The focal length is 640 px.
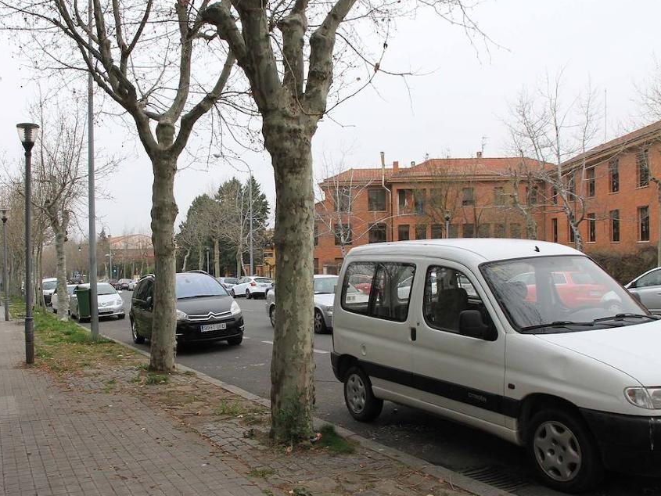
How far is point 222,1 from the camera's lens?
9.09m

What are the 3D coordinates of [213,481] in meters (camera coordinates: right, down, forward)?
(-0.86, 1.71, 4.67)

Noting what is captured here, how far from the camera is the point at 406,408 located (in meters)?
7.34

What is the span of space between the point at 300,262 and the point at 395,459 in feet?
5.90

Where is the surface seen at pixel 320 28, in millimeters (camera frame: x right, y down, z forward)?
(-96, -1996, 5786)

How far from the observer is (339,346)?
22.7 feet

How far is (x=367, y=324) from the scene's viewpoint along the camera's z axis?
652 centimetres

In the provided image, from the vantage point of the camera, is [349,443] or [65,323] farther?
[65,323]

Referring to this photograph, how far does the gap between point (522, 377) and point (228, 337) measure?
958 cm

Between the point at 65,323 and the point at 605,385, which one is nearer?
the point at 605,385

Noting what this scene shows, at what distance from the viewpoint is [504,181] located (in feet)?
144

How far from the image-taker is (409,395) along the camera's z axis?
592cm

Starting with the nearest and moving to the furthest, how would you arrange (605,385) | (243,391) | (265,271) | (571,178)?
(605,385)
(243,391)
(571,178)
(265,271)

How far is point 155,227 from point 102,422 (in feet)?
12.8

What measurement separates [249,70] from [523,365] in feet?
11.1

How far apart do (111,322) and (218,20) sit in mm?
19532

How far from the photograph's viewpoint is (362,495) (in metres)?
4.46

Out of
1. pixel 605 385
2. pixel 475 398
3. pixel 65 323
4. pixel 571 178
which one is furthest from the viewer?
pixel 571 178

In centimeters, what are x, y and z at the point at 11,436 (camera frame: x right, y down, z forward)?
(-309, 182, 603)

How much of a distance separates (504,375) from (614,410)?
2.86ft

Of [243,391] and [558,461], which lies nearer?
[558,461]

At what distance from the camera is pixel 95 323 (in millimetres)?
15304

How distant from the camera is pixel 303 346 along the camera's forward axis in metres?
5.60
